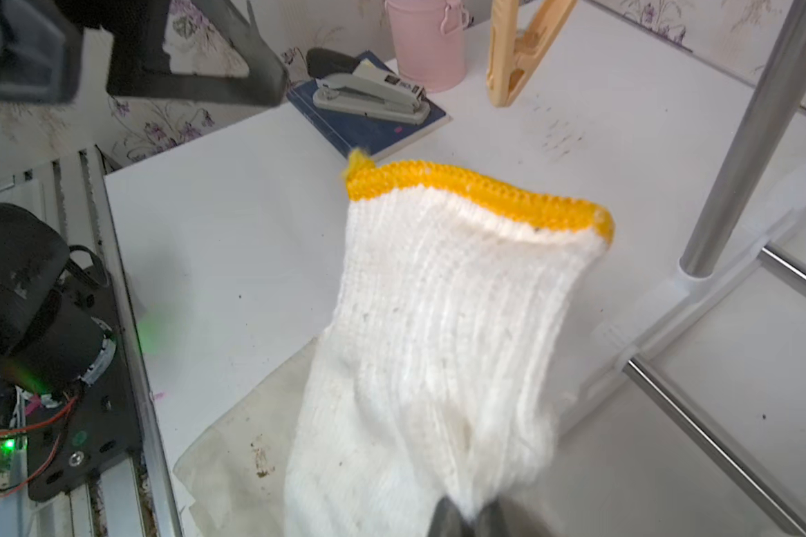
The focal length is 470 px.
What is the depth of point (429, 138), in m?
0.548
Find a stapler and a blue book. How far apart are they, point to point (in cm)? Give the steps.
Stapler: at (357, 87), depth: about 54.5 cm
Blue book: at (348, 130), depth: about 55.3 cm
Offset in the image plane: about 4.7 cm
Depth offset = 55.3 - 54.5 = 0.8 cm
Straight-line distance = sqrt(offset in the image plane^2 + depth offset^2) = sqrt(4.7^2 + 0.8^2) = 4.8 cm
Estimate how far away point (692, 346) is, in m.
0.367
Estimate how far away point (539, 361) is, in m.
0.086
